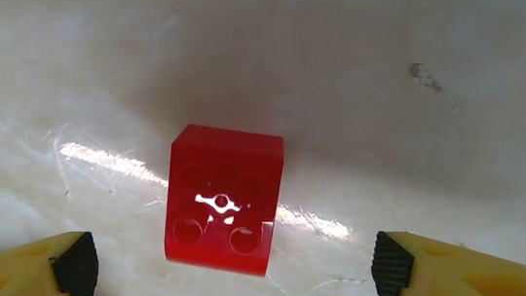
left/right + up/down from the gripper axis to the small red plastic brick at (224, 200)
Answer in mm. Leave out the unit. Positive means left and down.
3, -1
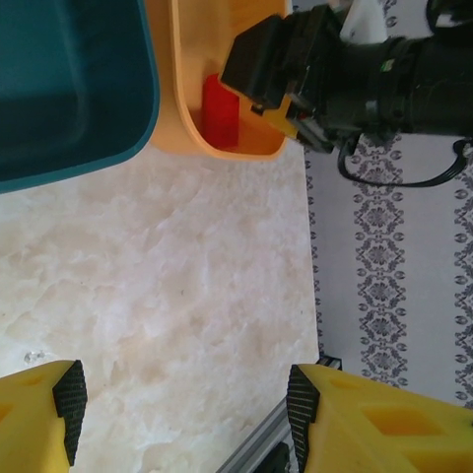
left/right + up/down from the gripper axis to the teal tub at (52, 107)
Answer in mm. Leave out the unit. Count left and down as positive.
91, -37
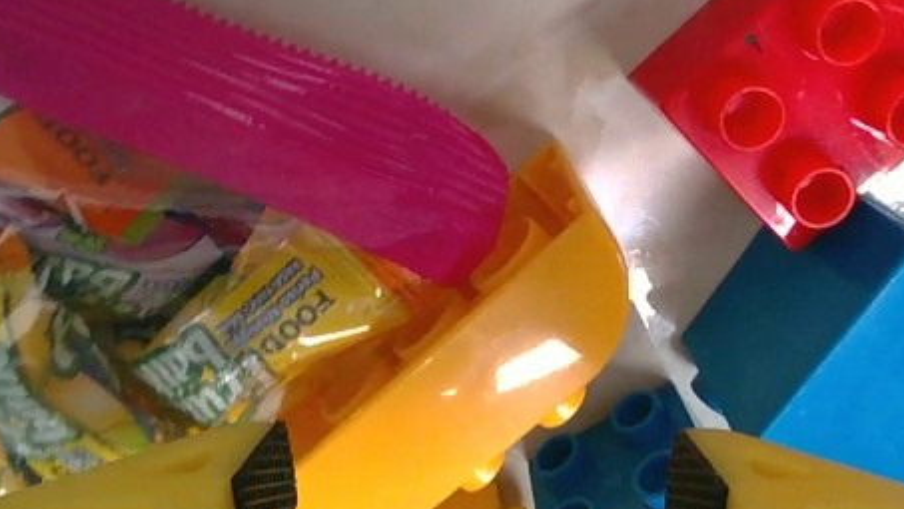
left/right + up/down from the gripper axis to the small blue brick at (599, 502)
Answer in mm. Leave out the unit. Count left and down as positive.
-19, 32
